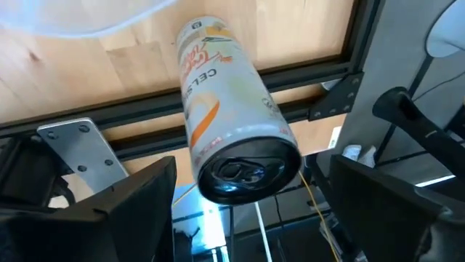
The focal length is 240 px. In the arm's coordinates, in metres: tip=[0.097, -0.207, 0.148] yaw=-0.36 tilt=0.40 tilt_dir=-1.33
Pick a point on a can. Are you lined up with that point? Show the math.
Can: at (245, 156)
Spot straight below the gripper: (252, 170)
Offset right in the picture ≈ -0.003 m
Offset up in the picture ≈ 0.011 m
Picture right, in the arm's axes = (cos(yaw), sin(yaw)) = (cos(-0.36), sin(-0.36)) = (0.936, -0.352)
Picture up, in the arm's axes = (-sin(yaw), cos(yaw)) = (0.352, 0.936)
Move = offset right × picture right + offset up × picture up = -0.003 × (0.936, -0.352) + 0.011 × (0.352, 0.936) = (0.001, 0.011) m
Target = tip + move = (0.097, -0.207) + (0.001, 0.011) = (0.098, -0.196) m
Distance to move = √(0.001² + 0.011²) = 0.011 m
Lined up (within 0.02 m)? 0.011 < 0.02, so yes
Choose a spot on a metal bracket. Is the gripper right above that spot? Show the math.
Metal bracket: at (73, 137)
Spot straight below the gripper: (252, 170)
Offset right in the picture ≈ -0.139 m
Offset up in the picture ≈ -0.076 m (as if seen from straight overhead; perspective puts the point's pixel above the landing spot)
Picture right, in the arm's axes = (cos(yaw), sin(yaw)) = (cos(-0.36), sin(-0.36)) = (0.936, -0.352)
Picture up, in the arm's axes = (-sin(yaw), cos(yaw)) = (0.352, 0.936)
Move = offset right × picture right + offset up × picture up = -0.139 × (0.936, -0.352) + (-0.076) × (0.352, 0.936) = (-0.157, -0.022) m
Target = tip + move = (0.097, -0.207) + (-0.157, -0.022) = (-0.060, -0.229) m
Distance to move = √((-0.157)² + (-0.022)²) = 0.159 m
Lined up (within 0.02 m)? 0.159 ≥ 0.02, so no
